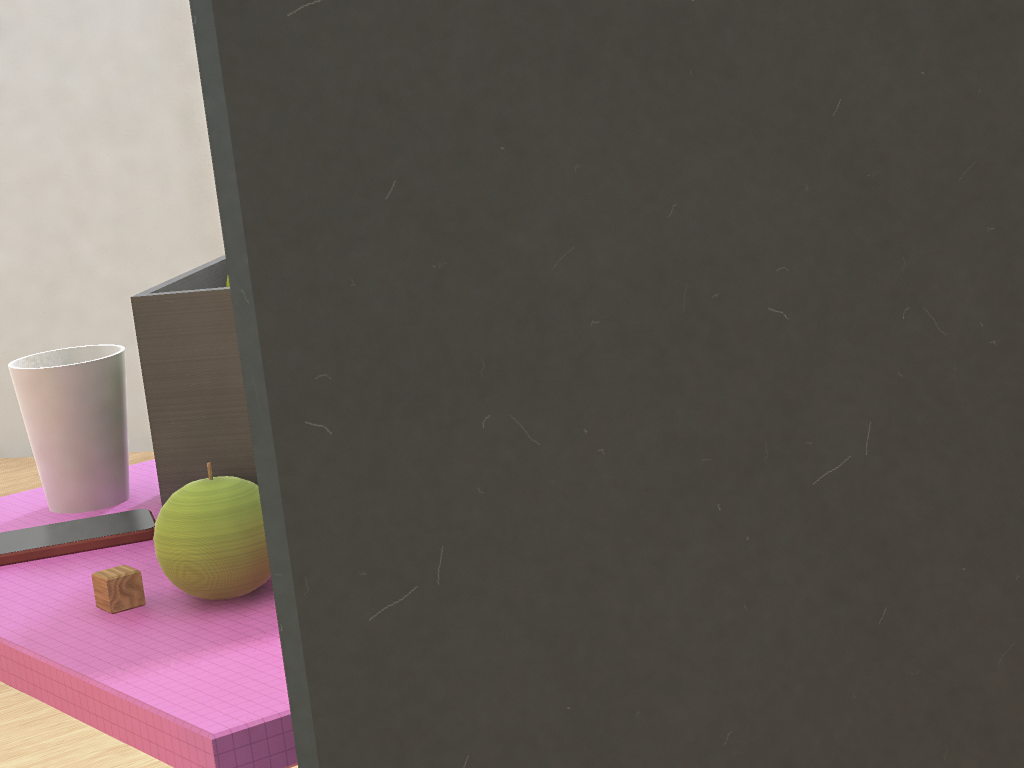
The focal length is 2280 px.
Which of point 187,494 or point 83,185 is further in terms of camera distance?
point 83,185

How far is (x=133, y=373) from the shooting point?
5.616 m

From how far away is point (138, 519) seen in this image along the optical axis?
1562 millimetres

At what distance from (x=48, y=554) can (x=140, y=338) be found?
16.4 centimetres

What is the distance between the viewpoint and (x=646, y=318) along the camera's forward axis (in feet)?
3.582

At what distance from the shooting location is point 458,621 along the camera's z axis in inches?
41.11

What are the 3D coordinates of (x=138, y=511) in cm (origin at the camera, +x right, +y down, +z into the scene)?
(-26.0, 8.9, 158.6)

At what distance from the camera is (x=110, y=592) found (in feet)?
4.455

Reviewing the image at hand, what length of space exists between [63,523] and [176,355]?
0.184 meters

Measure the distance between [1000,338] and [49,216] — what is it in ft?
15.081

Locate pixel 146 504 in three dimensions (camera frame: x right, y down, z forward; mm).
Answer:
(-264, 87, 1643)

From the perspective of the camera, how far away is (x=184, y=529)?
4.369ft

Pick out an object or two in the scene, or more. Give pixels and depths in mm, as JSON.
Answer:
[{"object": "cube", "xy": [118, 589], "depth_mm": 1361}]

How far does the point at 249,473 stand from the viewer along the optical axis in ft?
4.840

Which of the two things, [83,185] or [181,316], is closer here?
[181,316]

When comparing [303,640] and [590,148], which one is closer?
[303,640]

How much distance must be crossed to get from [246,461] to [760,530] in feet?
1.454

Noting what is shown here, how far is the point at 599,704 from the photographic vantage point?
1096 millimetres
